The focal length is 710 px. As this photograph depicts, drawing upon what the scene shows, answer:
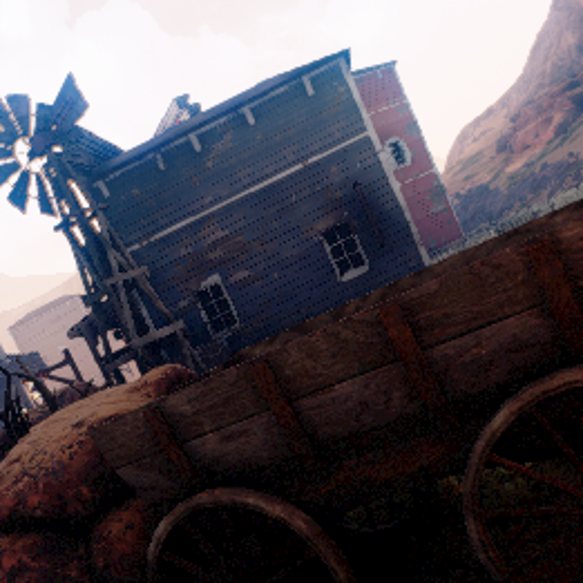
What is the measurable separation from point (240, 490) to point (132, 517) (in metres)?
1.38

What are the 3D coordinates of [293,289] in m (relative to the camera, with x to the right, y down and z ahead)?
(0.08, 0.08, 20.59)

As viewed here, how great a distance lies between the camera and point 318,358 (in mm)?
3096

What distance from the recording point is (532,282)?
271 cm

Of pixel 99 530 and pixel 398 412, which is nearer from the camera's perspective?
pixel 398 412

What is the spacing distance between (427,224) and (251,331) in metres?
21.7

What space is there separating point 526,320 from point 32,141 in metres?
15.0

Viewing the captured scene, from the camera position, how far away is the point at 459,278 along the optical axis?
2.80 m

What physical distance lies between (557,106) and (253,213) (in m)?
42.0

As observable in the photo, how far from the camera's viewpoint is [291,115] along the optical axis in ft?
67.2

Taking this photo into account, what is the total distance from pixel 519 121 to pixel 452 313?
60.3 m

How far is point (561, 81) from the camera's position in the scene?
5892cm

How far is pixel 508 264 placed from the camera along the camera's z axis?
2.73 m

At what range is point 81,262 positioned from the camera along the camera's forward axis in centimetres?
1584

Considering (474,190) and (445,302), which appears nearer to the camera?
(445,302)

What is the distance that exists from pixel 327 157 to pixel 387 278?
3692 millimetres

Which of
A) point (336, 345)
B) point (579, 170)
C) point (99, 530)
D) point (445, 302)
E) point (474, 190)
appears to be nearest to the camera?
point (445, 302)

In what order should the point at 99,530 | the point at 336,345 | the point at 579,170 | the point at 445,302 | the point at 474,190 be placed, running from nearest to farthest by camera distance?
the point at 445,302, the point at 336,345, the point at 99,530, the point at 579,170, the point at 474,190

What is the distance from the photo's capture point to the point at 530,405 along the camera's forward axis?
266 centimetres

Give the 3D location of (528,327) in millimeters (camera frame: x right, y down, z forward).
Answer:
(915, 155, 2754)

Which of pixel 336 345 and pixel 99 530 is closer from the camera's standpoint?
pixel 336 345

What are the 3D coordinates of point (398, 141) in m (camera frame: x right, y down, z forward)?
(5.83, -7.73, 40.27)

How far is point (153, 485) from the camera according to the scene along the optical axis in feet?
11.9
